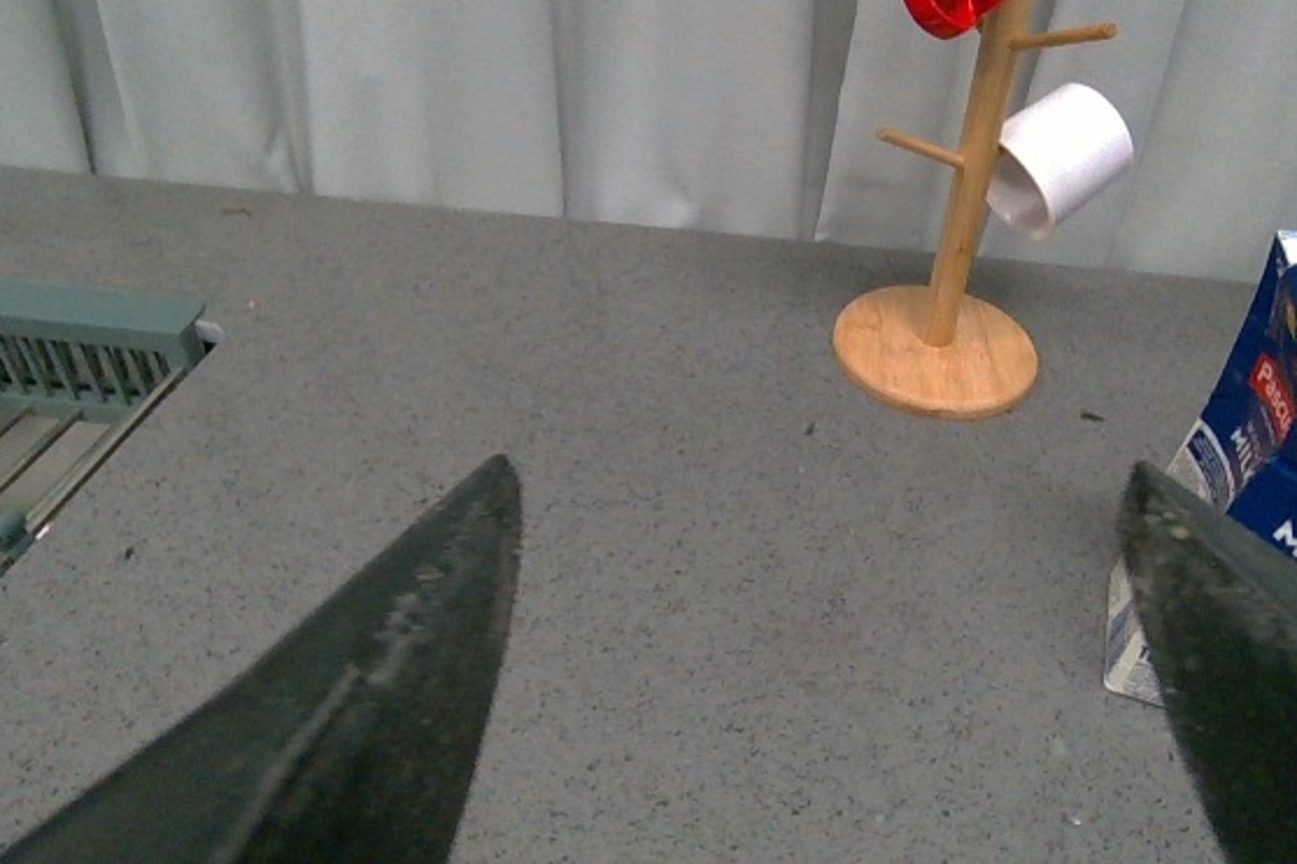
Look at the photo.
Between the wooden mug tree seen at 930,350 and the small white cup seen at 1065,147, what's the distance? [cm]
roughly 15.0 centimetres
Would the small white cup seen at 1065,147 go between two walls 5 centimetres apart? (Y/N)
N
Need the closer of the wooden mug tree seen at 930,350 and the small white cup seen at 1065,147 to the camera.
That would be the small white cup.
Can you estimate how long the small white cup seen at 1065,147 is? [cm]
That's around 9.5 centimetres.
